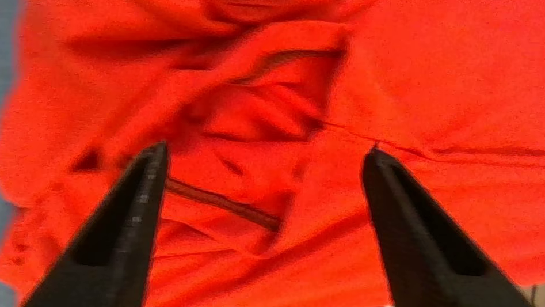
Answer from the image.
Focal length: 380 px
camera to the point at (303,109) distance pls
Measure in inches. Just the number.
7.3

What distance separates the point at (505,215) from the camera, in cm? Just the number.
23.4

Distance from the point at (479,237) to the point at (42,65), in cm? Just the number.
25.3

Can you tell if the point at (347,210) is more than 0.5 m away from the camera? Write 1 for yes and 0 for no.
0

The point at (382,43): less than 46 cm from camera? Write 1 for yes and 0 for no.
1

